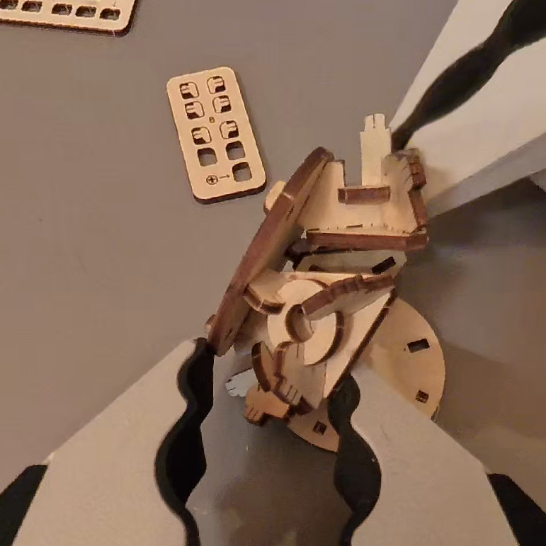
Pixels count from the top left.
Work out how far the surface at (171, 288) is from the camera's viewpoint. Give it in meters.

Roughly 0.184 meters

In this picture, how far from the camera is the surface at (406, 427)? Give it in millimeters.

Roughly 101 millimeters

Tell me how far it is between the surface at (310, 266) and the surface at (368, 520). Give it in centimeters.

Roughly 6.4 centimeters

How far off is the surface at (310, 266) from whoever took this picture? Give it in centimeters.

Roughly 13.0 centimeters

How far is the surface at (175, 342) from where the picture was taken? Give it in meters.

Roughly 0.174 meters

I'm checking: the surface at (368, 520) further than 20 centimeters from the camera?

No

